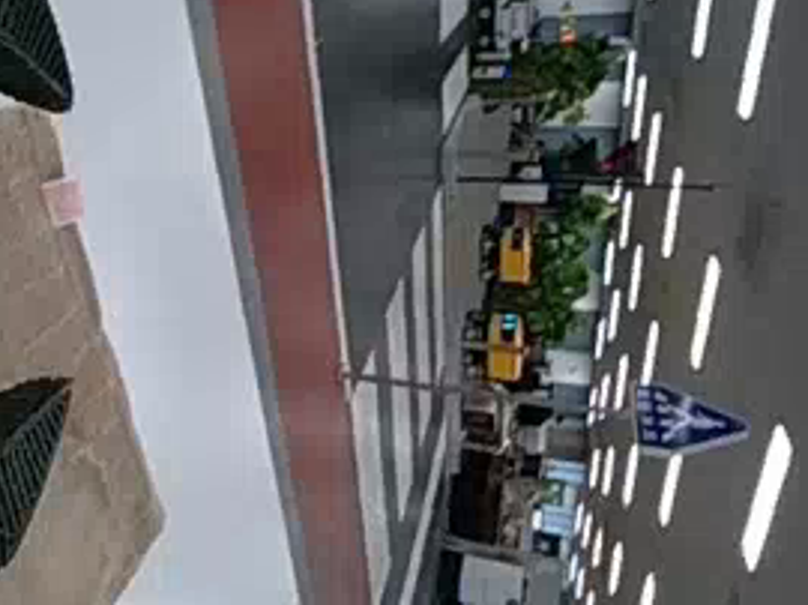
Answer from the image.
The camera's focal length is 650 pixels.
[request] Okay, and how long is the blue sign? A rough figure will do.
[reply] Around 0.5 m.
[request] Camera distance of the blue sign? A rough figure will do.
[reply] Around 3.0 m.
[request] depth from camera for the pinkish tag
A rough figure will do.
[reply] Around 0.4 m.
